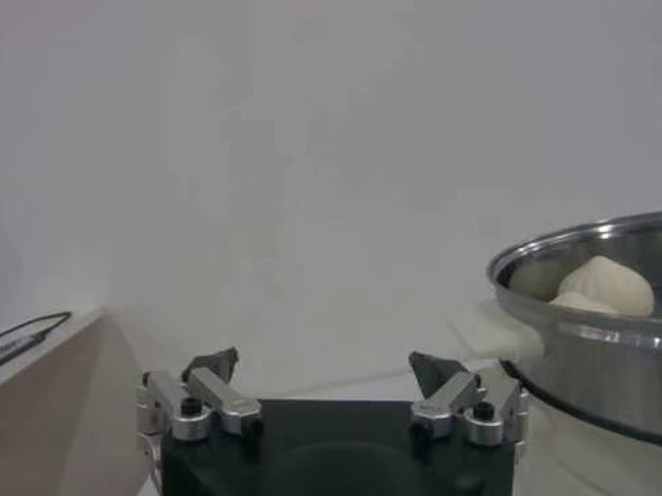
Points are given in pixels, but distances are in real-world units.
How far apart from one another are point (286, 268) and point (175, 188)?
19.9cm

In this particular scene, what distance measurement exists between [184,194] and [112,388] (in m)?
0.337

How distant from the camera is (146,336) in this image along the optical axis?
2.210 ft

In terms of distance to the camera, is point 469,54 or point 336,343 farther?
point 336,343

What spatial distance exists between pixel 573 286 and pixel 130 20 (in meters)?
0.635

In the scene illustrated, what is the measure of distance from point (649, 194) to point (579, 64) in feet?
0.686

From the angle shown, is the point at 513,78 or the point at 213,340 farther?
the point at 213,340

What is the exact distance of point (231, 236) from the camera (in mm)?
647

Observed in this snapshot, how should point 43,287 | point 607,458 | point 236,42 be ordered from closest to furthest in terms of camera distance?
point 607,458 → point 236,42 → point 43,287

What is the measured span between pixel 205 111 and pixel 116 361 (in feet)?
1.348

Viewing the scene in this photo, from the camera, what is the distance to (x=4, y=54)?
593 millimetres

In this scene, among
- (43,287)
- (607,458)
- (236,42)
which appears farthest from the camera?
(43,287)

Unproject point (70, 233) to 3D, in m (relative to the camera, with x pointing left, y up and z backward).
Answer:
(0.388, 0.021, -0.639)

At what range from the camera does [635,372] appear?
0.254 m

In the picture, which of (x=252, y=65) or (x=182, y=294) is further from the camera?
(x=182, y=294)

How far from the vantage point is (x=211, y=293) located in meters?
0.663

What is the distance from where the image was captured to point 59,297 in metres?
0.656

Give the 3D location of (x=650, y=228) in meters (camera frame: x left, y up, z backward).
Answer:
(-0.307, 0.019, -0.440)

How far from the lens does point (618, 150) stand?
633 mm

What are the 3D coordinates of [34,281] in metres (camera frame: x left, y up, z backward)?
(0.454, -0.050, -0.650)

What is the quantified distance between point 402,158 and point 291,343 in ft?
1.050

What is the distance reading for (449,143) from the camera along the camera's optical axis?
24.82 inches

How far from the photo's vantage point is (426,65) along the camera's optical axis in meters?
0.612
